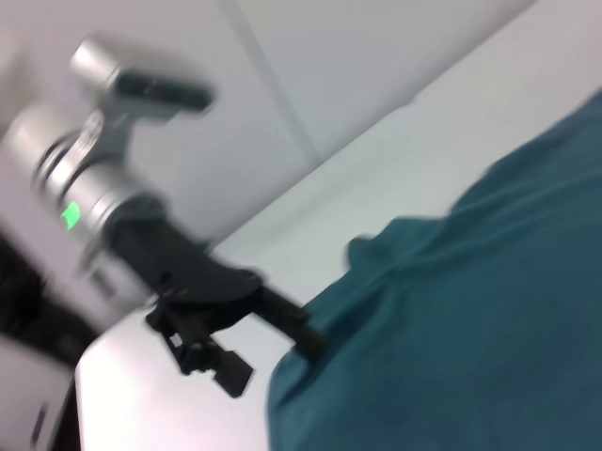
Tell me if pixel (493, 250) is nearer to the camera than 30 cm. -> no
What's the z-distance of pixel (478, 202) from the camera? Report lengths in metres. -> 0.538
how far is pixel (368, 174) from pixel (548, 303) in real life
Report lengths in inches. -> 14.0
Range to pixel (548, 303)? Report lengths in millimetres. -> 420
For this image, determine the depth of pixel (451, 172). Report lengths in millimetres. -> 633
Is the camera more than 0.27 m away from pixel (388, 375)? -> yes
